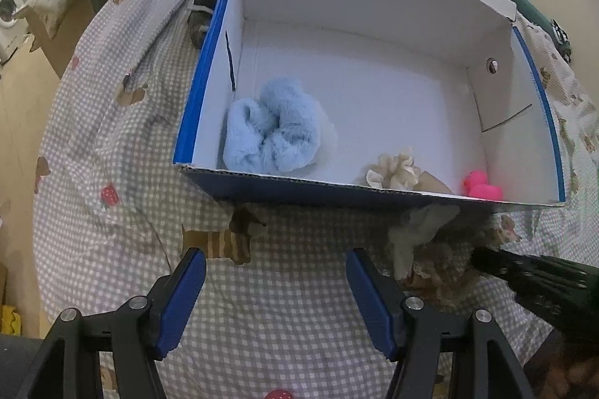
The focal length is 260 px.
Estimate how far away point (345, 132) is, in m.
0.245
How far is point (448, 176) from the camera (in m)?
0.243
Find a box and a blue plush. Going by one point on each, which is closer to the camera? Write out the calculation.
Box: pixel (393, 41), depth ≈ 27.2 cm
Blue plush: pixel (273, 131), depth ≈ 20.2 cm
Depths: 20.2 < 27.2
Closer to the camera: blue plush
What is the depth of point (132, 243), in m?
0.191
